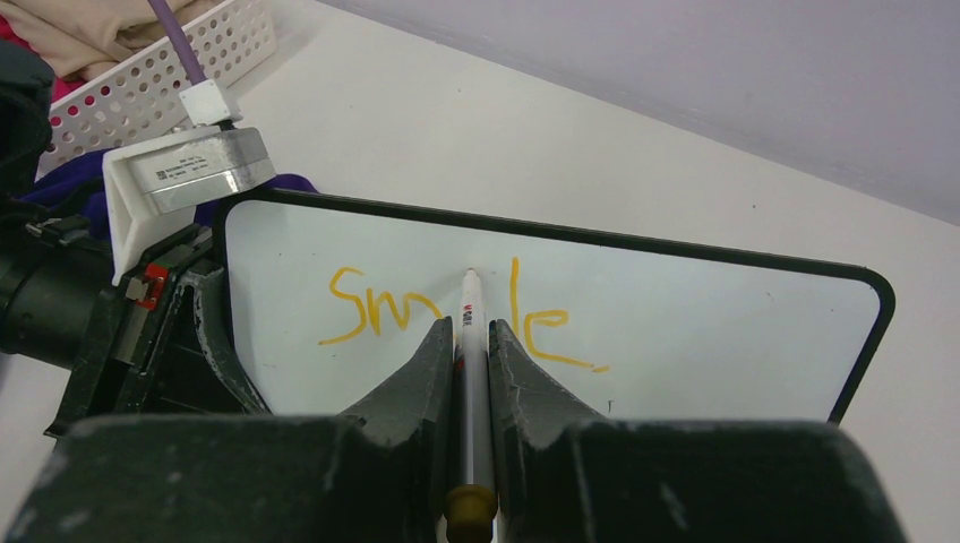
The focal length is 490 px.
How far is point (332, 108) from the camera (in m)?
0.512
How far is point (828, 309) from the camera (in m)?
0.215
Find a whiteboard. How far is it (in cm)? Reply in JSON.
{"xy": [678, 330], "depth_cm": 22.0}
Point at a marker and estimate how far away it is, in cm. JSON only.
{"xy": [471, 498], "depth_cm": 7.7}
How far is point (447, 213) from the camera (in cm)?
21.0
